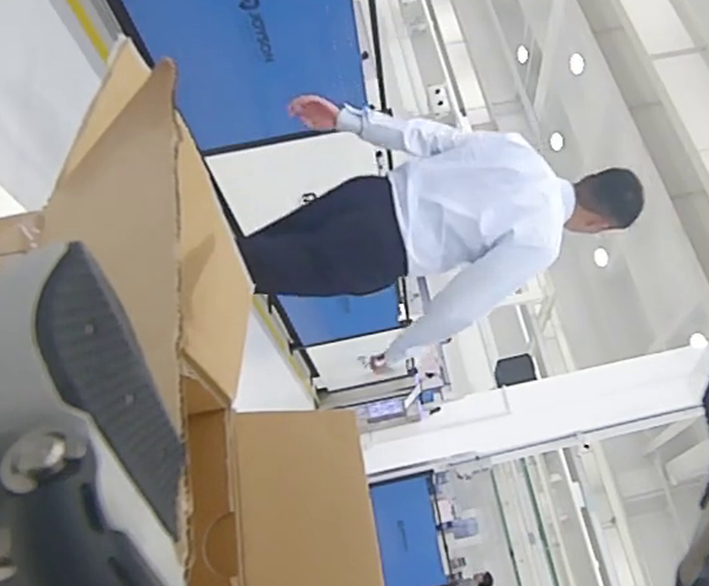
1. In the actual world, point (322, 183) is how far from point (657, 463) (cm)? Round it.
508 centimeters or so.
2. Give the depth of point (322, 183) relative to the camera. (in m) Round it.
The camera is 3.82 meters from point (322, 183).
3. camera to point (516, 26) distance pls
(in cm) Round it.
770 centimeters or so.
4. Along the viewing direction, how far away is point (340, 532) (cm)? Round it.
Roughly 56 centimeters.
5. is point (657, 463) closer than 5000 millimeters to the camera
No.
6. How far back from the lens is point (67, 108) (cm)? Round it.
Its depth is about 232 centimeters.
